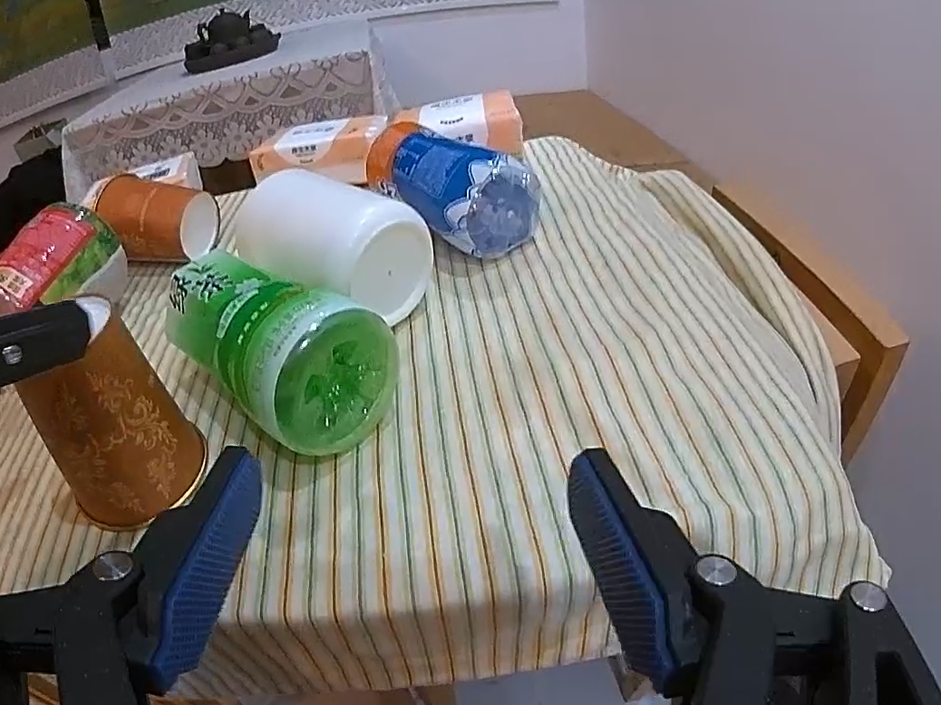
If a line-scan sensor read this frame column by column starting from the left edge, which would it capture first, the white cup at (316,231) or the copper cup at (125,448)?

The copper cup

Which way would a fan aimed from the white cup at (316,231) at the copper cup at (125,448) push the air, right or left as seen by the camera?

Left

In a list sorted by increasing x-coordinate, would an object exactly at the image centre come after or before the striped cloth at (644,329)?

Before

